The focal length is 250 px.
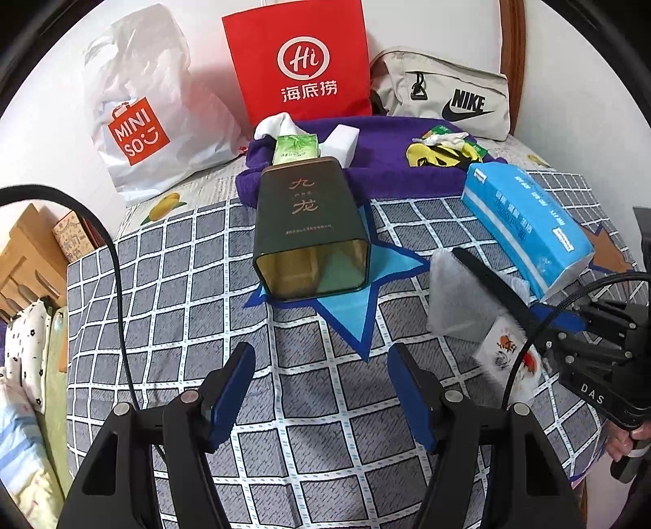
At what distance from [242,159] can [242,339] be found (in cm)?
33.2

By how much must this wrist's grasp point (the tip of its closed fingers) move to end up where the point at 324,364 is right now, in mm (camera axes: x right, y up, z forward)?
(2, -23, 39)

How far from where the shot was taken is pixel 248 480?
0.124 metres

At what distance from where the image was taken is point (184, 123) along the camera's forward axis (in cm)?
27.0

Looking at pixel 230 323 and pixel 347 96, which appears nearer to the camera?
pixel 230 323

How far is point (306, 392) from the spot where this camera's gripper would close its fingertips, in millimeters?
50

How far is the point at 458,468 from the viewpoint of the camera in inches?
1.69

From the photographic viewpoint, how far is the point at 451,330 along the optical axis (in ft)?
0.563

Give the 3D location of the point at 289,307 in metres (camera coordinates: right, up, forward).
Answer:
(-0.026, -0.020, 0.202)

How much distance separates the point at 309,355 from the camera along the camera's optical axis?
0.176 meters

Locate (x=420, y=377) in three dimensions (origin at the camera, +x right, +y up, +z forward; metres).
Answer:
(0.037, -0.036, 0.084)

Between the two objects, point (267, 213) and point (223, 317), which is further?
point (223, 317)

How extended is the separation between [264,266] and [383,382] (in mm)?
113

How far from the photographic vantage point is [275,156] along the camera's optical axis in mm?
281

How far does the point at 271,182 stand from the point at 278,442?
203 mm

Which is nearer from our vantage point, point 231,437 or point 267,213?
point 231,437

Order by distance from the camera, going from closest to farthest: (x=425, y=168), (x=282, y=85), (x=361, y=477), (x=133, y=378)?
(x=361, y=477)
(x=133, y=378)
(x=425, y=168)
(x=282, y=85)

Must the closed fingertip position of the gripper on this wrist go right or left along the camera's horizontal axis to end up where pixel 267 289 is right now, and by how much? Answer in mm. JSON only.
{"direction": "left", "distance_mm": 41}

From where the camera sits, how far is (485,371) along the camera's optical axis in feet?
0.487

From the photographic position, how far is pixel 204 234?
0.256 meters

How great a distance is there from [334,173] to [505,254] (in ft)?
0.637

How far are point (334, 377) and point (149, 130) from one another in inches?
15.48

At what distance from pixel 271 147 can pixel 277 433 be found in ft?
1.123

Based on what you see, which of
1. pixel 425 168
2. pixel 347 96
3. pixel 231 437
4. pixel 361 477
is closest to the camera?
pixel 361 477

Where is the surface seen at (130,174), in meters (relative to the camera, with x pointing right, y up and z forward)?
(-0.318, 0.180, 0.296)

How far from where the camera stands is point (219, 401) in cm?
7.2

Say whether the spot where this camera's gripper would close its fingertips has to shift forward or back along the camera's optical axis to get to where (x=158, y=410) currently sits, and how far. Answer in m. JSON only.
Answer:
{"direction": "back", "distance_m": 0.064}
